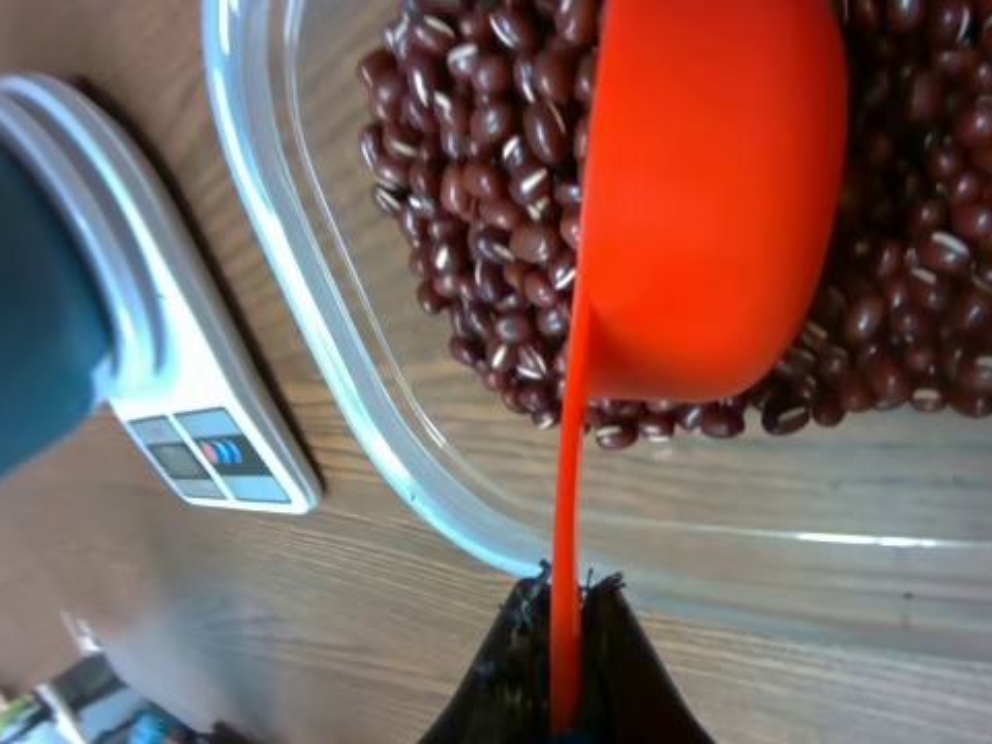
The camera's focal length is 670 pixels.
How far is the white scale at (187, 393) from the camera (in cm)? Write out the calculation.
Actual span ≈ 21.3 cm
Edges: (20, 74), (250, 509)
Span in the image = √((250 - 20)² + (509 - 74)²) = 492 px
Distance = focal length · actual span / span in the image = 670 · 21.3 / 492 = 29.0 cm
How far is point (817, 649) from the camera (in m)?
0.185
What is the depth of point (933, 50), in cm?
9.8
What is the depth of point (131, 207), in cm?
26.4
